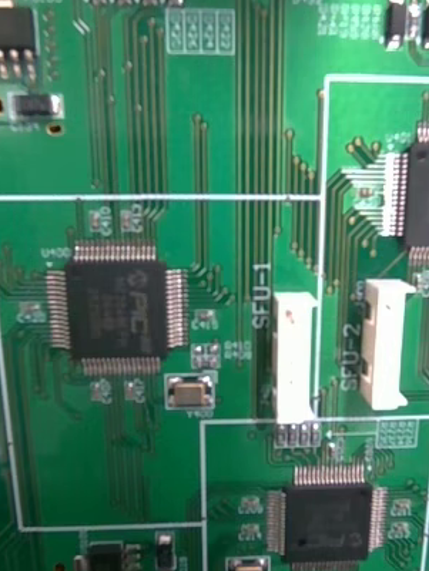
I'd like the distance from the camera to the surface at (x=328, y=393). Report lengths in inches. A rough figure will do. roughly 2 inches
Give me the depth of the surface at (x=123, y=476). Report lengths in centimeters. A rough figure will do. roughly 6 centimeters
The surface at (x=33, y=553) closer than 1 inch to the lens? no
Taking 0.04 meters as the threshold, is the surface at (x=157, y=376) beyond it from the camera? yes
